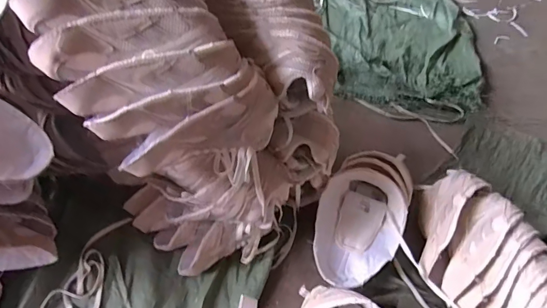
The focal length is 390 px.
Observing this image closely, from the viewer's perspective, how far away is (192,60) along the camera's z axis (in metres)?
0.468

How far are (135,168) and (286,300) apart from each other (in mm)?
402

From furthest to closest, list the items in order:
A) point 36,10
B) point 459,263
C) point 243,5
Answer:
point 459,263, point 243,5, point 36,10

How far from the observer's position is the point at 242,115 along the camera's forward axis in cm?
51.8

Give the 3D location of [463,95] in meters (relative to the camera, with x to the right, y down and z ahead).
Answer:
(0.511, -0.158, 1.043)

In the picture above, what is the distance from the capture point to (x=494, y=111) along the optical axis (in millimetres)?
1038

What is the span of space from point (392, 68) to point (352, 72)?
115 millimetres

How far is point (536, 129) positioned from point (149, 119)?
1.023 meters

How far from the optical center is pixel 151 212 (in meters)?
0.757

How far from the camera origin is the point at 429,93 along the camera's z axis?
3.473ft

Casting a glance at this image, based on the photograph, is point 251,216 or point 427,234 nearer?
point 251,216

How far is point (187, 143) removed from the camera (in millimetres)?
510

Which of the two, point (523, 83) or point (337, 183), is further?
point (523, 83)

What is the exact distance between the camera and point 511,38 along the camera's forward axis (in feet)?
4.061

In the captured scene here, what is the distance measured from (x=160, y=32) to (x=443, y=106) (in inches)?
31.86

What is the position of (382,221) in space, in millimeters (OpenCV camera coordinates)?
(218, 136, 773)

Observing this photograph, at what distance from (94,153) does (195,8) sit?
454mm

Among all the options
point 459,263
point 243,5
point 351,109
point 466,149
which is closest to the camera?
point 243,5

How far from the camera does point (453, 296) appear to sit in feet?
2.151

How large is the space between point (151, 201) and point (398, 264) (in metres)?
0.499

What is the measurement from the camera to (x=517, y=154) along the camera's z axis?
0.936m

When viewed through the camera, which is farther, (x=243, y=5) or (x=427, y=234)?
(x=427, y=234)

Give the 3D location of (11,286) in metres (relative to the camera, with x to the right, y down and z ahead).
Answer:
(-0.477, 0.240, 0.706)
